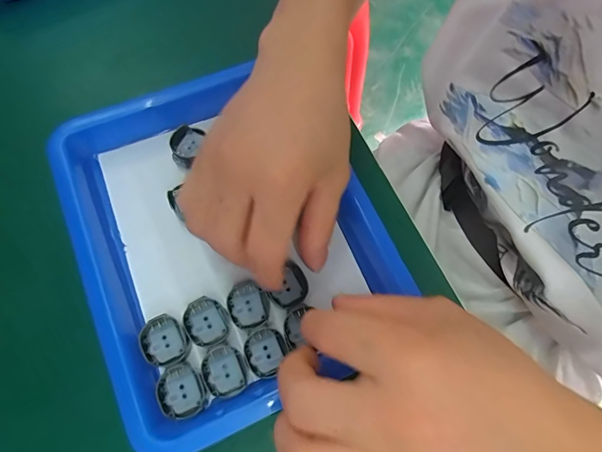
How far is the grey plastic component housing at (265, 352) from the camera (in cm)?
23.1
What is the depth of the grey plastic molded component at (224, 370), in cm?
22.7
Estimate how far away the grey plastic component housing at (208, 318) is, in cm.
23.6
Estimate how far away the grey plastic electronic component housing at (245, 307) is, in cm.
24.0
